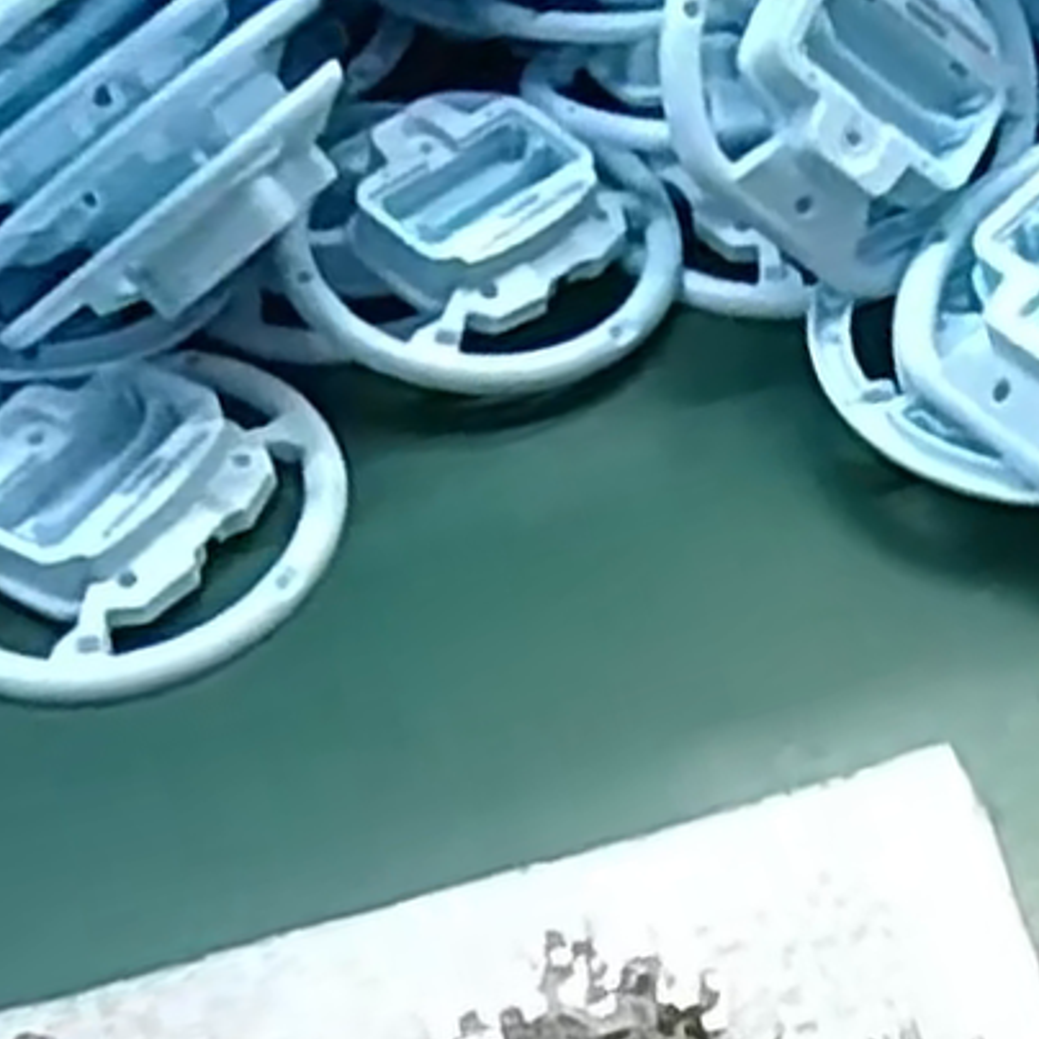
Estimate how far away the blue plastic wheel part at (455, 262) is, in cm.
46.3
